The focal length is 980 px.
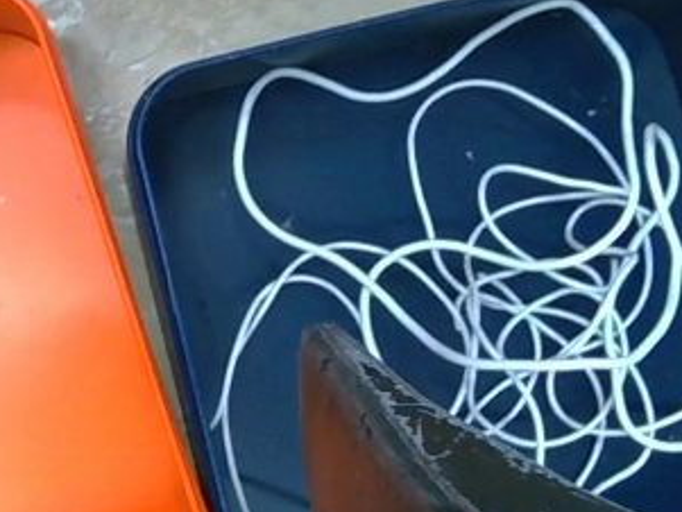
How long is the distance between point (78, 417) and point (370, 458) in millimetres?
209

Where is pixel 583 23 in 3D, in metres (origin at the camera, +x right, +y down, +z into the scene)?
(0.077, -0.076, 0.330)

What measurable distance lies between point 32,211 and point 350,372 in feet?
0.646

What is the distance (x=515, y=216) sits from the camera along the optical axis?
0.325 metres

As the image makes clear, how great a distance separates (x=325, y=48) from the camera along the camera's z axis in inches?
10.88

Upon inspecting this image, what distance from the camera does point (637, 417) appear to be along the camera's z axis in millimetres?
328

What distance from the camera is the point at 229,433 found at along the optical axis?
29.9 centimetres

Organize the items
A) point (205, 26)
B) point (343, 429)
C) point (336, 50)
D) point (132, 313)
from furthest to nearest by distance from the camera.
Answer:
point (205, 26) > point (336, 50) > point (132, 313) > point (343, 429)

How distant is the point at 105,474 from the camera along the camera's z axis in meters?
0.293

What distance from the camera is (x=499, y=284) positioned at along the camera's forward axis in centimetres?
31.9

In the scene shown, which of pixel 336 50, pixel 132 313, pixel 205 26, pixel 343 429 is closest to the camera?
pixel 343 429

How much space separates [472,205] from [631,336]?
6.4 cm

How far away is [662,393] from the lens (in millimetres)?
331

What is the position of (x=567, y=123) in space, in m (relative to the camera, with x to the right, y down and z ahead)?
(0.070, -0.043, 0.325)

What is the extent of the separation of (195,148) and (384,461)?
0.711 feet

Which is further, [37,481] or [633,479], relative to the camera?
[633,479]

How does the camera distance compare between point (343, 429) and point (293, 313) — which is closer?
point (343, 429)

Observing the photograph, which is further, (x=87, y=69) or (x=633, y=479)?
(x=633, y=479)

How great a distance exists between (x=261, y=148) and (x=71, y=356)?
0.288 ft

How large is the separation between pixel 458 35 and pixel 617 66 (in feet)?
0.192

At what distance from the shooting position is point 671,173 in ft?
1.088

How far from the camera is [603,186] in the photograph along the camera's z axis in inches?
12.96

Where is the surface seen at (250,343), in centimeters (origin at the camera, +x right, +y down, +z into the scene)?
(-2.9, 2.7, 30.3)
